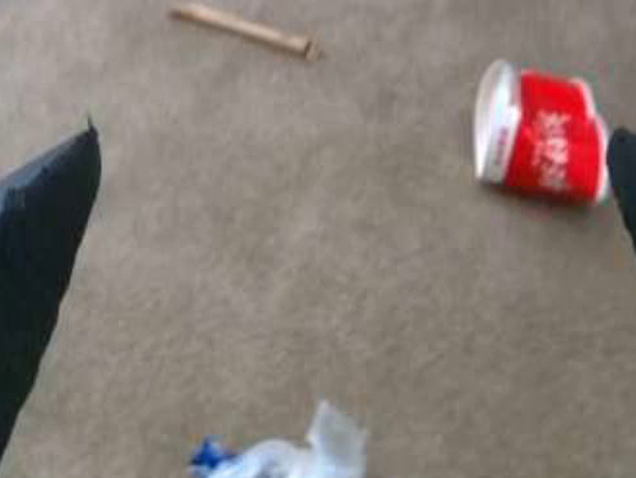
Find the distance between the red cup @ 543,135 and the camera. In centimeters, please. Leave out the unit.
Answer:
57.7
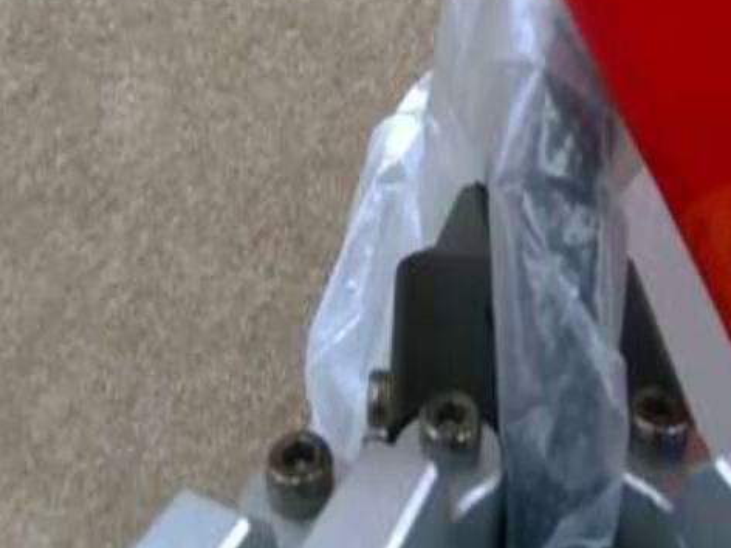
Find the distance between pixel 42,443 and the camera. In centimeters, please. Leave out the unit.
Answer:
31.8
